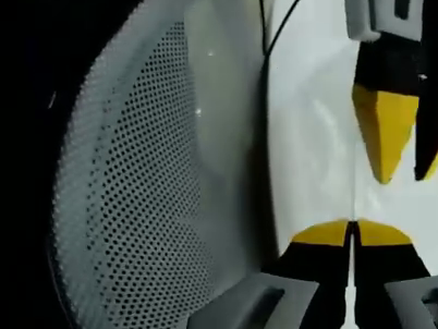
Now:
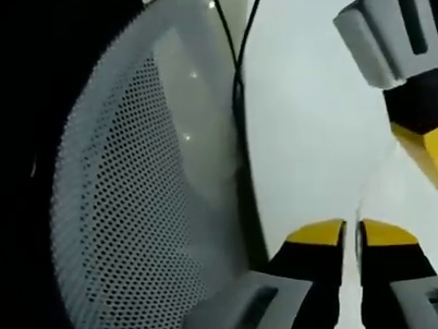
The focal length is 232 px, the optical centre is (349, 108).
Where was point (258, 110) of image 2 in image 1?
[283, 91]
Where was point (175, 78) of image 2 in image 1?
[203, 49]
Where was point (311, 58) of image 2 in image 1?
[338, 45]
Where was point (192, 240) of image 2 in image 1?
[202, 217]
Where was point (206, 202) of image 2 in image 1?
[221, 179]
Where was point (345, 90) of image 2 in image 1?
hidden
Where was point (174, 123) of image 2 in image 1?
[196, 95]
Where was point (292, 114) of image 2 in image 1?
[317, 99]
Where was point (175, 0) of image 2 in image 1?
out of view
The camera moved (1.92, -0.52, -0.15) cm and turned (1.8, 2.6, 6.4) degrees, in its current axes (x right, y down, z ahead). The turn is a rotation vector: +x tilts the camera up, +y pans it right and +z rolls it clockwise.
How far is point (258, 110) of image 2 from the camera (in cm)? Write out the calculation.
Same point in image 1: (283, 91)
Lens distortion: too large to triangulate
Estimated depth ≈ 28.0 cm
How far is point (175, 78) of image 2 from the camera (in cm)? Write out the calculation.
Same point in image 1: (203, 49)
Lens distortion: too large to triangulate
Estimated depth ≈ 18.6 cm
